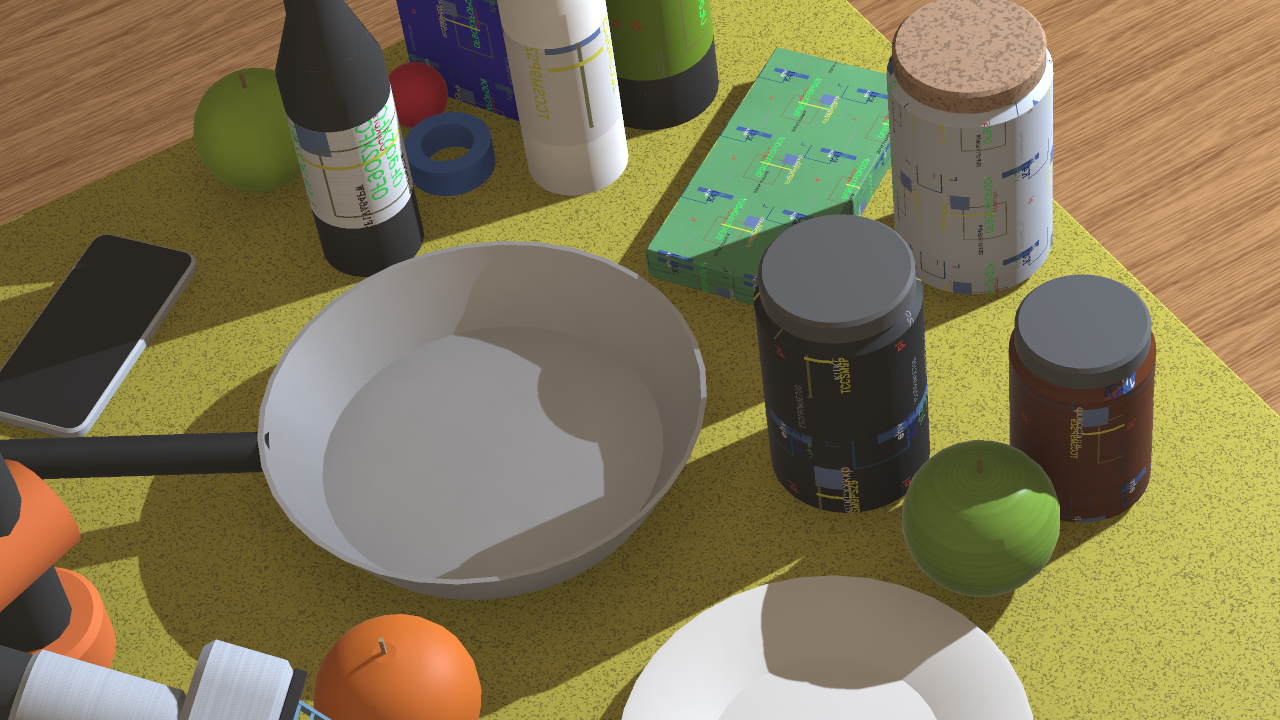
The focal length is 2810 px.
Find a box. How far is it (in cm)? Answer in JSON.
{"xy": [776, 171], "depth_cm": 161.1}
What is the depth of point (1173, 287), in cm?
236.0
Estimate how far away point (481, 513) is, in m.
1.49
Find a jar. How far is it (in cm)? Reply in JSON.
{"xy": [972, 143], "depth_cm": 146.8}
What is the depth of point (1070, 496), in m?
1.43
